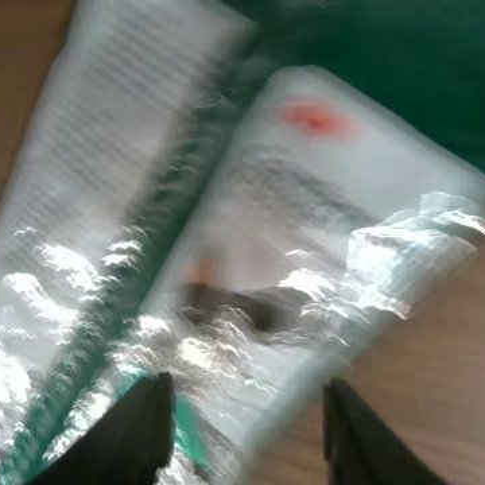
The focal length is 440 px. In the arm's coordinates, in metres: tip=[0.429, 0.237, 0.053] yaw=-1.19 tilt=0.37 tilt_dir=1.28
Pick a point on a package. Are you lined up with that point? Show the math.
Package: pixel (214, 256)
Going straight down, the gripper lands at: (289, 310)
Error right in the picture: about -0.027 m
Error up in the picture: about 0.017 m
Picture right, in the arm's axes = (cos(yaw), sin(yaw)) = (cos(-1.19), sin(-1.19)) = (0.372, -0.928)
Picture up, in the arm's axes = (-sin(yaw), cos(yaw)) = (0.928, 0.372)
Move = error right * picture right + error up * picture up = -0.027 * (0.372, -0.928) + 0.017 * (0.928, 0.372) = (0.006, 0.031) m
Target = tip + move = (0.429, 0.237) + (0.006, 0.031) = (0.435, 0.268) m
Length of the move = sqrt(0.006^2 + 0.031^2) = 0.032 m
Lined up (within 0.02 m)? 0.032 >= 0.02, so no
